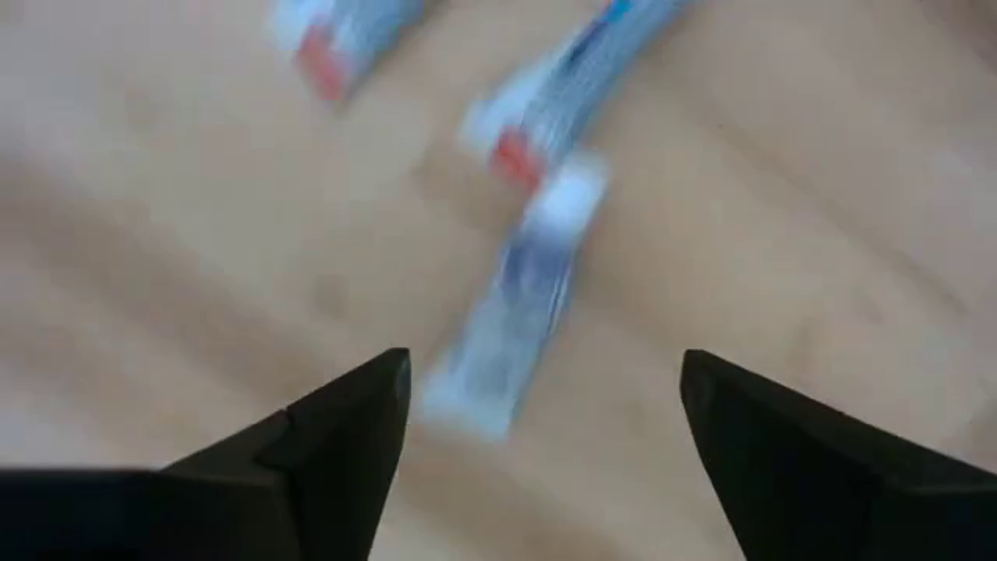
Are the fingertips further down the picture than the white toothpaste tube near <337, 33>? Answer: yes
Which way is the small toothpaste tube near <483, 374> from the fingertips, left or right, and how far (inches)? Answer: left 0.6 in
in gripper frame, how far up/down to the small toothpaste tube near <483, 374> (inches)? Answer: down 1.3 in
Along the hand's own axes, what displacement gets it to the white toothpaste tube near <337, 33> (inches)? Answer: left 2.4 in / up 2.9 in / forward 3.2 in
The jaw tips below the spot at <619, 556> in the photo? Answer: no
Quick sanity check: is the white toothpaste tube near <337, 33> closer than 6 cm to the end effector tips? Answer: no
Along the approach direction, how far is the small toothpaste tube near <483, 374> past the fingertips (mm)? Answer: around 55 mm
